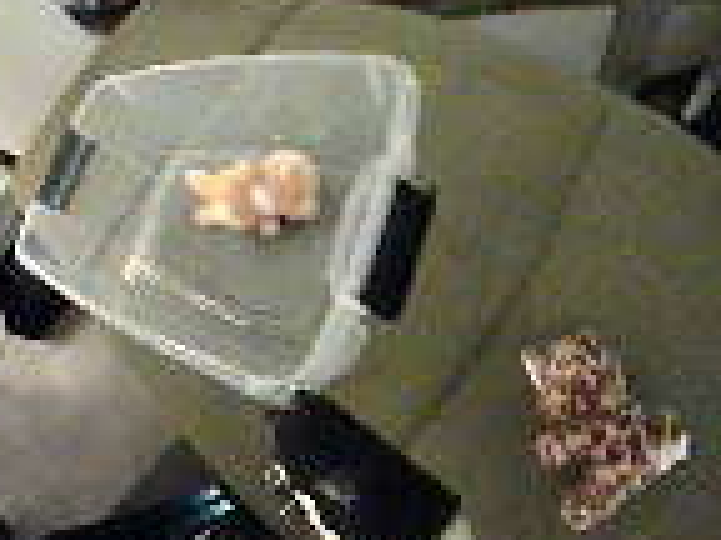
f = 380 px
What's farther from the viewpoint: the point at (222,182) or the point at (177,247)?

The point at (177,247)

Tell me the distance from the viewpoint to the point at (342,47).

23 inches

The point at (17,362): how much farther than the point at (147,312)?

28 inches

Is the distance from the camera to the point at (207,222) smaller than the distance from the camera to the point at (272,92)? True or false?

False

How long would a straight line from the point at (342,47) to the point at (147,312) be?

21 inches

